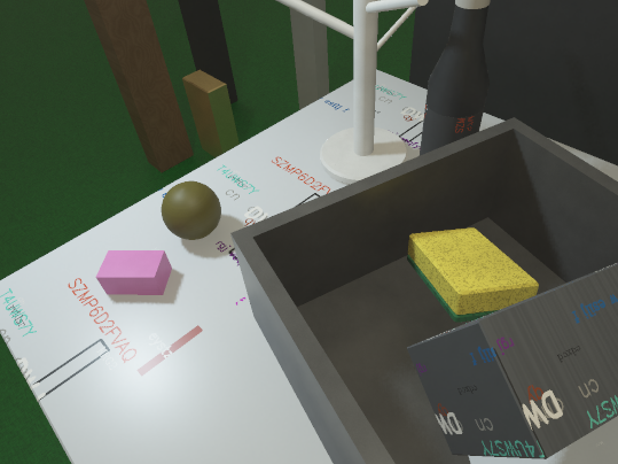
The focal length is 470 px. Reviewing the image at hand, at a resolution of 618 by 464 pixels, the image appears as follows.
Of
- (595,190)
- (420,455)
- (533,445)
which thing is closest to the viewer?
(533,445)

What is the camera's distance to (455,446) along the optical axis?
0.818 ft

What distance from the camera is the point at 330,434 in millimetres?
321

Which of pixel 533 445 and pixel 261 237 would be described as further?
pixel 261 237

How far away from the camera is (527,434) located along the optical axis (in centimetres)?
20.0

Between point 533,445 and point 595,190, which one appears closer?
point 533,445

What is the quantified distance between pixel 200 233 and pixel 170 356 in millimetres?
141

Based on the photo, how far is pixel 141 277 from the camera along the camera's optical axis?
47.8cm

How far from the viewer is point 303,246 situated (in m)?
0.417

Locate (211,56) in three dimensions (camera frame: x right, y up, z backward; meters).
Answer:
(-0.415, 0.741, -2.026)

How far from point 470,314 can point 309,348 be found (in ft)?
0.436

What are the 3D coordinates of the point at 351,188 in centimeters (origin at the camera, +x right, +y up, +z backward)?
(3.7, 3.7, -41.2)

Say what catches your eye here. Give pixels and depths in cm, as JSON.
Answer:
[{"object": "box", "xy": [553, 362], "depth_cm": 21.6}, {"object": "ball", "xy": [190, 210], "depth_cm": 50.6}, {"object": "bottle", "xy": [460, 70], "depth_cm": 45.8}, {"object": "block", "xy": [134, 272], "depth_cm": 48.3}]

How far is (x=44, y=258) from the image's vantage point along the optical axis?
1.798 feet

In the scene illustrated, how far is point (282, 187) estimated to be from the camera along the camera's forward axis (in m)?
0.607

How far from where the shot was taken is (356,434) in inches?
10.38

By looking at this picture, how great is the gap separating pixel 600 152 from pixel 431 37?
0.332 metres

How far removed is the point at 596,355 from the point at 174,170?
1831mm
